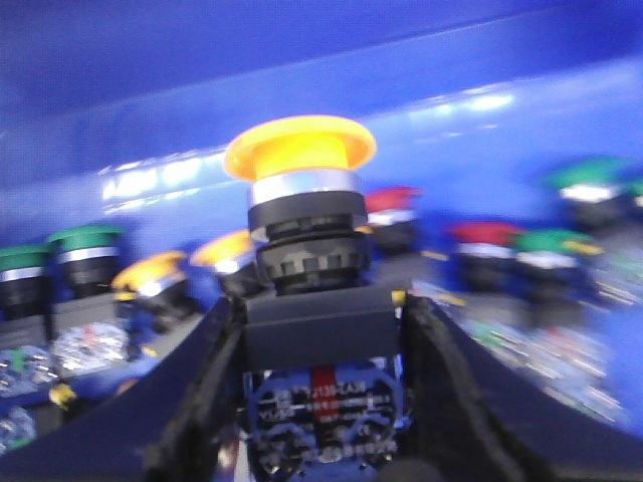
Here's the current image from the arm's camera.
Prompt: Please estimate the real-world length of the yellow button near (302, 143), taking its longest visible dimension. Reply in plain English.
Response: 1.3 inches end to end.

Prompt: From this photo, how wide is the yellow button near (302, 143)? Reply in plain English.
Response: Best guess: 0.4 inches.

